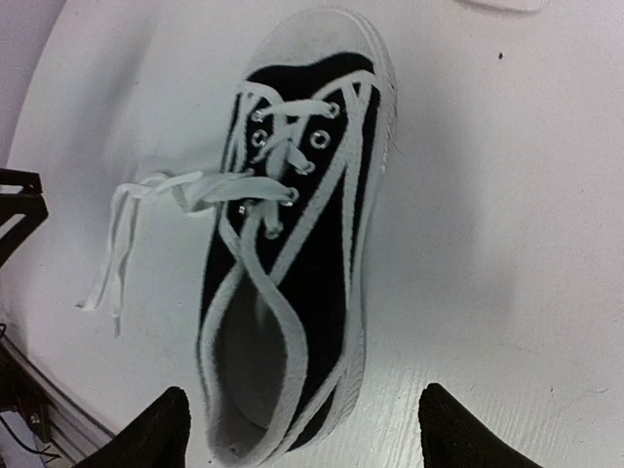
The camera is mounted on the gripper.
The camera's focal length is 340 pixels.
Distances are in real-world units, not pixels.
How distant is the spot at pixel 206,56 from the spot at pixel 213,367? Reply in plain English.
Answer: roughly 9.1 inches
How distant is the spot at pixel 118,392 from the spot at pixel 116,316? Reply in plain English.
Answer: roughly 2.8 inches
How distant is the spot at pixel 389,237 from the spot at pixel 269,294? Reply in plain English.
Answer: roughly 3.4 inches
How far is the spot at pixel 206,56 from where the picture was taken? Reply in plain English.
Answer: Maybe 9.4 inches.
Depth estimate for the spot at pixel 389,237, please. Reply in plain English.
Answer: Close to 6.9 inches.
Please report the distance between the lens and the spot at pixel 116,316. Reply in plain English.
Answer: Close to 9.7 inches.
